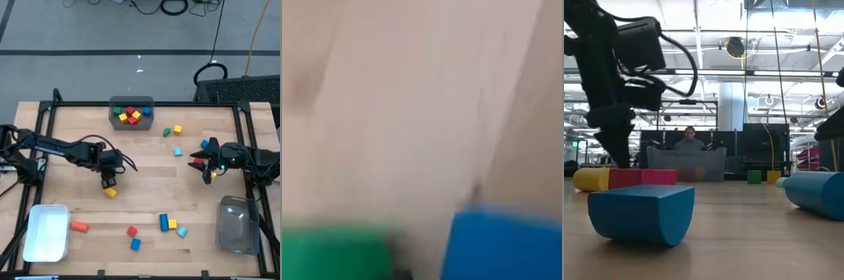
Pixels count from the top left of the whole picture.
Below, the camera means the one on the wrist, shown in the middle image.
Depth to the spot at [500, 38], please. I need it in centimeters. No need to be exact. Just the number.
13
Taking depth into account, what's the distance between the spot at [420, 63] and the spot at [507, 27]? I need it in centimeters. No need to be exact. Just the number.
2
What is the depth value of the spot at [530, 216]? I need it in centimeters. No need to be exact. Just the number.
13
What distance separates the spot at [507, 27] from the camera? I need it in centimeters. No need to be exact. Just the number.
13
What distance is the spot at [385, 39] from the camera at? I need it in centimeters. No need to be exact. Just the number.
14
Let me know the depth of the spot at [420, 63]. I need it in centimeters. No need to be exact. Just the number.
14
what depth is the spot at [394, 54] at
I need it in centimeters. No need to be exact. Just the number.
14
